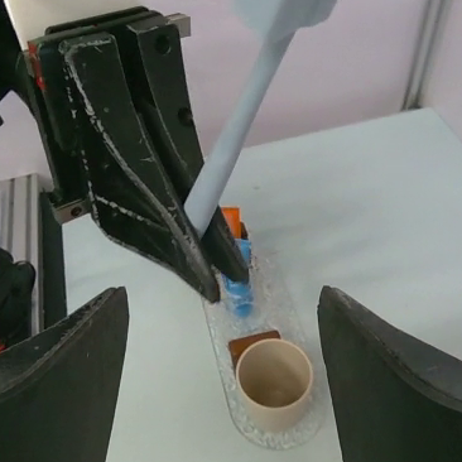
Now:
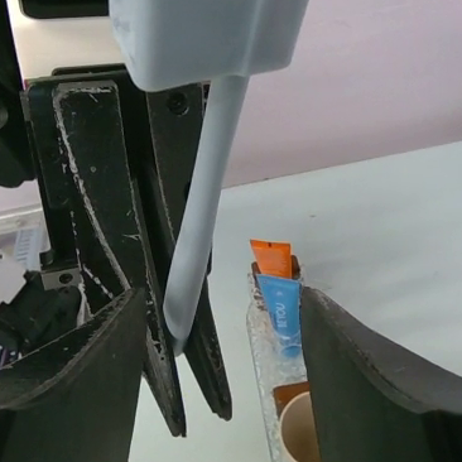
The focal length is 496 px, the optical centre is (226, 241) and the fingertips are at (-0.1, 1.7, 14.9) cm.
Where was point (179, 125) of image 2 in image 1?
[165, 63]
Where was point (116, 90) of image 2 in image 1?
[115, 40]
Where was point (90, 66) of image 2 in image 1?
[74, 21]
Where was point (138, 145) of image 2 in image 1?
[135, 85]
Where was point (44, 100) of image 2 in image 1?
[53, 56]
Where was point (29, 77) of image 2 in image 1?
[32, 38]
